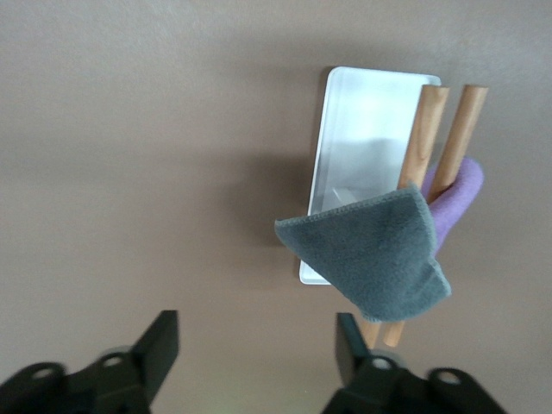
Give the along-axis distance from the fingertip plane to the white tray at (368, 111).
Estimated 17.0 cm.
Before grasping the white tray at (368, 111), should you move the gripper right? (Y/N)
Y
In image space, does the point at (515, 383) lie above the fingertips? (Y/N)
N.
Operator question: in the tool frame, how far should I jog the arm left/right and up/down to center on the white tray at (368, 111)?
Go 9.7 cm right and 14.3 cm up.
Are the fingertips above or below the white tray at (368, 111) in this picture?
In the picture, the fingertips are below the white tray at (368, 111).
